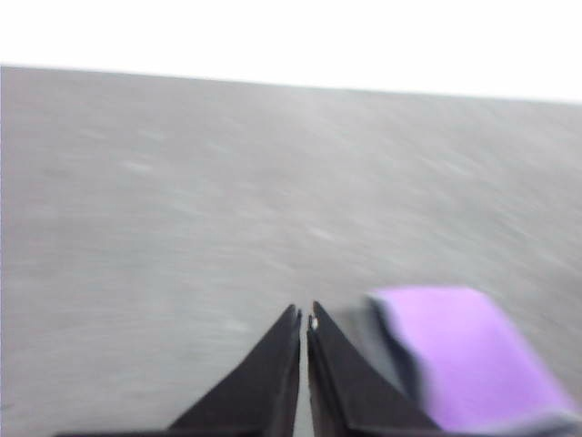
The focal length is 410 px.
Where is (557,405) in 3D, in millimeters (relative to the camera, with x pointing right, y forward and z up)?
(184, 299, -136)

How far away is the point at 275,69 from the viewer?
0.70 metres

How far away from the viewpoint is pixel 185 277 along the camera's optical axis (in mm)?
352

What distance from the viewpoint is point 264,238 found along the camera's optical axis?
41.2 cm

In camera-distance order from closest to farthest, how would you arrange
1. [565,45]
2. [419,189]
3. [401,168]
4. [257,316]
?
[257,316] → [419,189] → [401,168] → [565,45]

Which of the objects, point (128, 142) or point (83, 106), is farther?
point (83, 106)

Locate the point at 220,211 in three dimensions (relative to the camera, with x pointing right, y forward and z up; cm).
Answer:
(-8.6, 43.2, 0.6)

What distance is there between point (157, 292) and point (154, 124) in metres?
0.30

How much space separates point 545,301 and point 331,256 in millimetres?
214

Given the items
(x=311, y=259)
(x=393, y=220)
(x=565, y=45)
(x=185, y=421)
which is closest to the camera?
(x=185, y=421)

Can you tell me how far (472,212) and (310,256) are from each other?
0.24 m

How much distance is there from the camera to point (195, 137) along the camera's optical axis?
1.794ft

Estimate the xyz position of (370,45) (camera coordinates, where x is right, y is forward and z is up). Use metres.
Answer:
(0.117, 0.714, 0.295)

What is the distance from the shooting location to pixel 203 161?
50.4cm

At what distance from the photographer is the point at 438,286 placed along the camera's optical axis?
1.307ft

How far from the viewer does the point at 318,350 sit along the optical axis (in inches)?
3.83

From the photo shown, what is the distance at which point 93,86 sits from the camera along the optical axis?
613mm

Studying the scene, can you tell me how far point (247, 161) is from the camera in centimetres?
52.2

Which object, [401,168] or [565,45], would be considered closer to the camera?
[401,168]

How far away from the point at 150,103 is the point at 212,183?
217 millimetres

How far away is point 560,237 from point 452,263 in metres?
0.18

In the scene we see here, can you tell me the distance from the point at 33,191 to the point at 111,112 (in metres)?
0.19

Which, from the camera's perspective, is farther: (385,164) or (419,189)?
(385,164)
